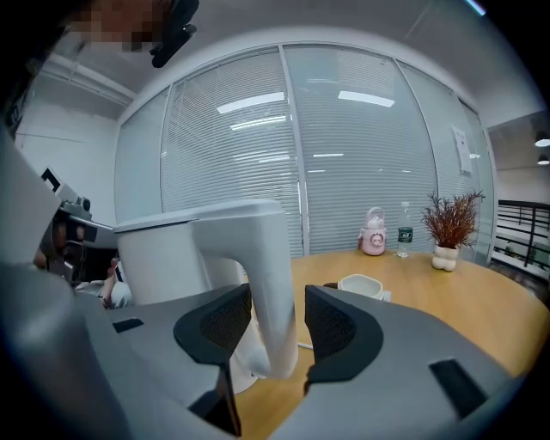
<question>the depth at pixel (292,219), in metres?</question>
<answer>0.742 metres</answer>
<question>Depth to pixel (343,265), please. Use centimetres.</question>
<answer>45.9 centimetres</answer>
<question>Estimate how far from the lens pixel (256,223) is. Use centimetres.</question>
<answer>7.8 centimetres</answer>
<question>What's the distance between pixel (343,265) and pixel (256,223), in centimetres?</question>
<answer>50.1 centimetres</answer>
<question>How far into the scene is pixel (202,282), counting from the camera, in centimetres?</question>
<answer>9.7 centimetres</answer>
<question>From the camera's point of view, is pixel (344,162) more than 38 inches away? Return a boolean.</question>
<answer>false</answer>
